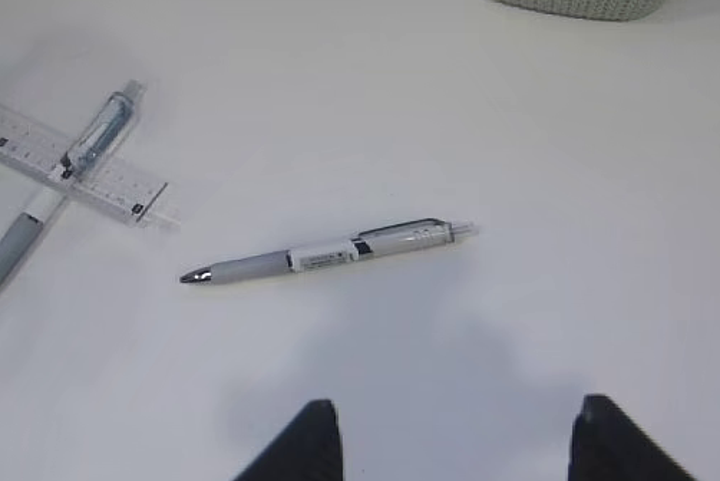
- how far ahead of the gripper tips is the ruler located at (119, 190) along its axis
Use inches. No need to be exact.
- 11 inches forward.
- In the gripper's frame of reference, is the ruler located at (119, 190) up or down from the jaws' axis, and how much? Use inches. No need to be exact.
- The TCP, moving up or down in the tool frame to center on the ruler located at (119, 190), needs to go 2 inches down.
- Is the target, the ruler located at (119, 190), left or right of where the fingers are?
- Pretty sure it's left.
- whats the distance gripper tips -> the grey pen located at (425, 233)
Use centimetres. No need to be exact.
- The grey pen located at (425, 233) is 24 centimetres away.
